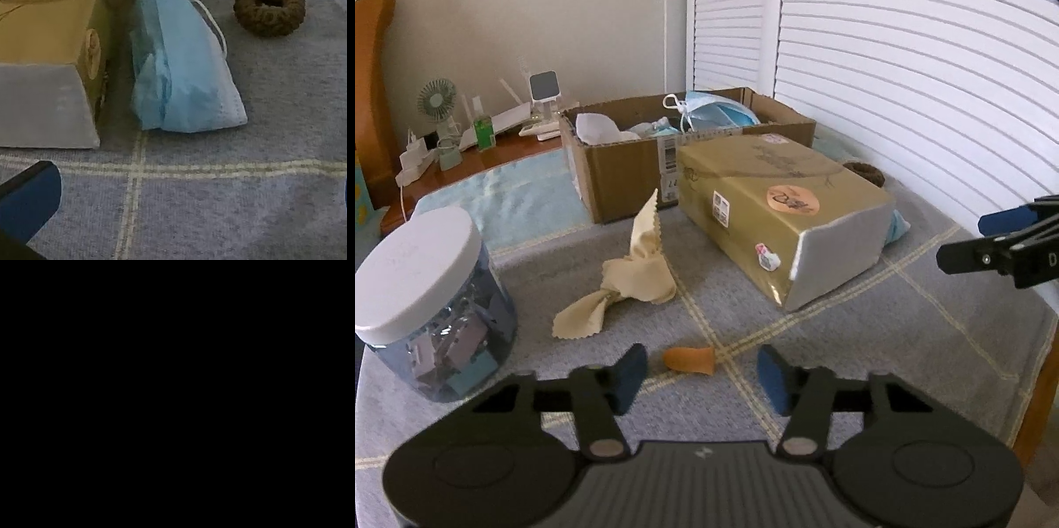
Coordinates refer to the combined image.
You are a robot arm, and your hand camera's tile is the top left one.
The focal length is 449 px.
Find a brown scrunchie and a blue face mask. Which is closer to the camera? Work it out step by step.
Brown scrunchie: at (269, 8), depth ~ 25.0 cm
Blue face mask: at (182, 62), depth ~ 21.3 cm
Comparison: 21.3 < 25.0
Answer: blue face mask
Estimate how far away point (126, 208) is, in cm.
19.0
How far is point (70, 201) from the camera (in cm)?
19.2
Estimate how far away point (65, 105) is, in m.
0.191
